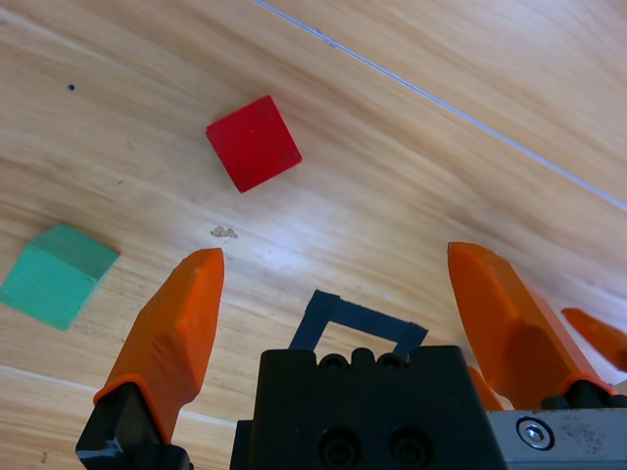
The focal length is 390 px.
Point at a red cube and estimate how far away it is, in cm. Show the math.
Position in the image: (252, 142)
Edges: (236, 110), (271, 177)
Size in the image = √((271 − 236)² + (177 − 110)²) = 76 px
Actual size ≈ 4.0 cm
Depth = focal length × actual size / size in the image = 390 × 4.0 / 76 = 20.5 cm
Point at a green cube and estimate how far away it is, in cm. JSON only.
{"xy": [54, 274], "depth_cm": 21.0}
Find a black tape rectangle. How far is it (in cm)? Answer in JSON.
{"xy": [359, 319], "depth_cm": 29.8}
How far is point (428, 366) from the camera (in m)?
0.08
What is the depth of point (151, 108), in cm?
23.1
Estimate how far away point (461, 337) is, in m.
0.32
